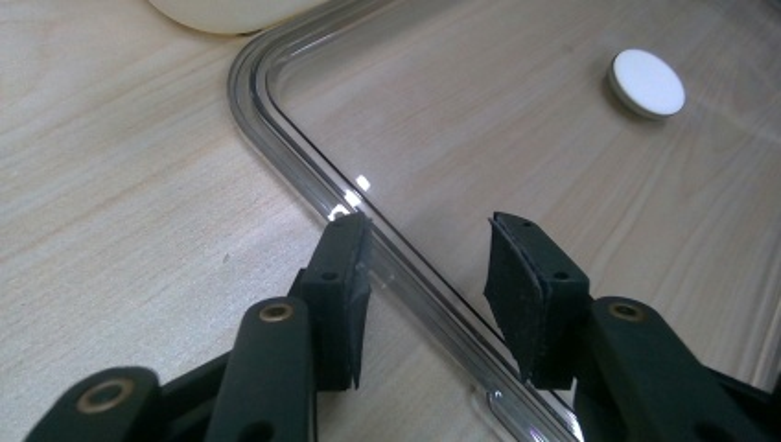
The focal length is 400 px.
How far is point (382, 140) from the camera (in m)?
0.13
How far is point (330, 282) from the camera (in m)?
0.07
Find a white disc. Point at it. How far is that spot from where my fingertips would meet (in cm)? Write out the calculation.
Where the fingertips would meet: pixel (426, 244), depth ≈ 11.2 cm
White disc: pixel (647, 83), depth ≈ 17.7 cm
Ahead = object depth − fingertip depth = 17.7 − 11.2 = 6.5 cm
Right of the fingertips ≈ 10.5 cm
Down from the fingertips ≈ -6.8 cm
Straight-line distance = √(ahead² + right² + down²) = √(6.5² + 10.5² + (-6.8)²) = 14.1 cm
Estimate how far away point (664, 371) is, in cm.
5.2
